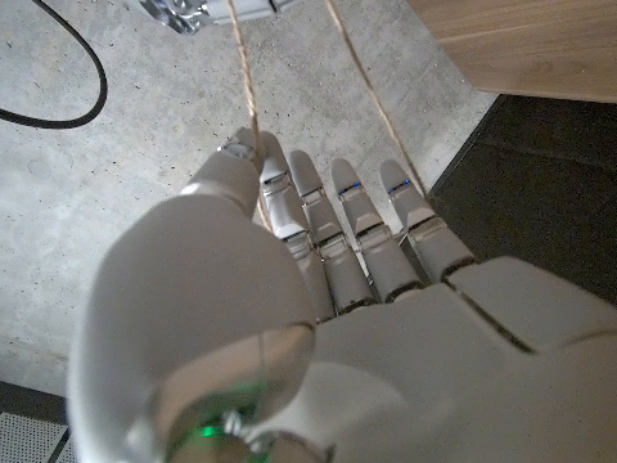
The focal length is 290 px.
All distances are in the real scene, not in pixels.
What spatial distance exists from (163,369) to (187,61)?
0.790m

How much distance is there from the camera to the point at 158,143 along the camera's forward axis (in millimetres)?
750

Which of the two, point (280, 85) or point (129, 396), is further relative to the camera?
point (280, 85)

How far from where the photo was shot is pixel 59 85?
679 mm

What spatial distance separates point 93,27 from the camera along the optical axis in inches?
25.39

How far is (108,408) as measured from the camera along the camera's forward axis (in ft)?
0.134

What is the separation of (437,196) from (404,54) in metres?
0.348

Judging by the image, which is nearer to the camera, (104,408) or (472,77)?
(104,408)

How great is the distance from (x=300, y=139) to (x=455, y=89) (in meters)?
0.448

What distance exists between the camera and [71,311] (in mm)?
915

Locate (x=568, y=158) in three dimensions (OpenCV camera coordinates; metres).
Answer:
(0.474, -0.121, 0.499)

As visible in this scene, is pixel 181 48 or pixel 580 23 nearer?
pixel 580 23

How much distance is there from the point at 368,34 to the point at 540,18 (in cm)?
37.0

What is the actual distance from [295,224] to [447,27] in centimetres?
74.4

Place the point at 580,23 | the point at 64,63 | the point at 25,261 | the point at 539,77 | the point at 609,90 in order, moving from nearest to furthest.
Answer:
the point at 580,23 → the point at 609,90 → the point at 539,77 → the point at 64,63 → the point at 25,261

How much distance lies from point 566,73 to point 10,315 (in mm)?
1479

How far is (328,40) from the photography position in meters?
0.699

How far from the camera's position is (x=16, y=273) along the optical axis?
2.769 ft

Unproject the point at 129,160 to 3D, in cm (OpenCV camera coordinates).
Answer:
(-45.5, -16.6, 75.9)

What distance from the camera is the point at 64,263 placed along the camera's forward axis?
0.850m

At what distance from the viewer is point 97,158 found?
2.459ft

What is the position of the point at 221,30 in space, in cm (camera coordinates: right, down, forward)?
(-19.4, -41.7, 67.0)

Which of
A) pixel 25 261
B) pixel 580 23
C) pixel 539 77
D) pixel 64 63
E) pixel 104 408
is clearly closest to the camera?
pixel 104 408
